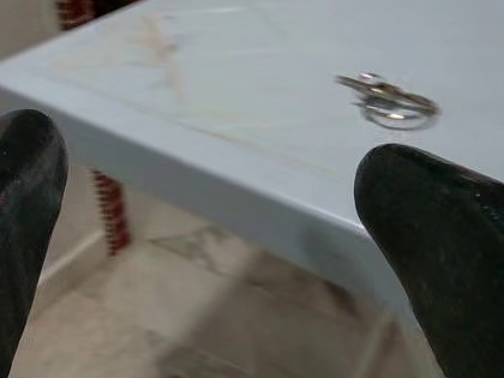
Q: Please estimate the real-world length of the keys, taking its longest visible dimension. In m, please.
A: Approximately 0.071 m.
